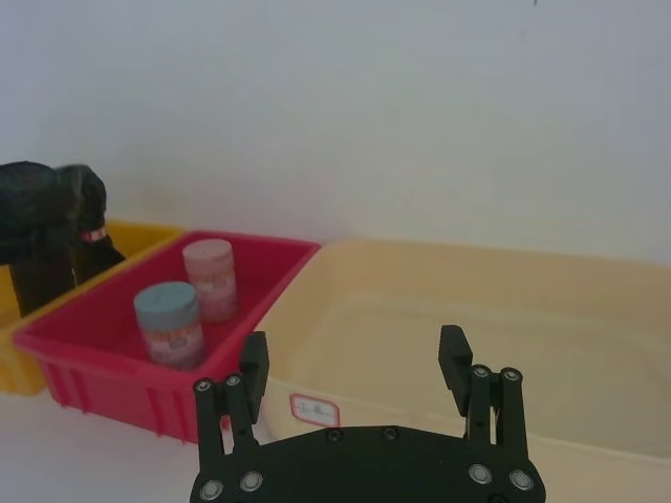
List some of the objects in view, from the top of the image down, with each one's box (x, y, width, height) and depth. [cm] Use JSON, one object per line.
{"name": "yellow plastic bin", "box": [0, 221, 181, 174], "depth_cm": 34.0}
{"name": "red plastic bin", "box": [15, 232, 304, 210], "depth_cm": 29.8}
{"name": "jar with pink lid", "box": [182, 239, 55, 83], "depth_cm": 41.6}
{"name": "beige plastic bin", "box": [259, 240, 412, 263], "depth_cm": 42.1}
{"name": "jar with blue lid", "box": [134, 282, 70, 88], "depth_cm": 32.3}

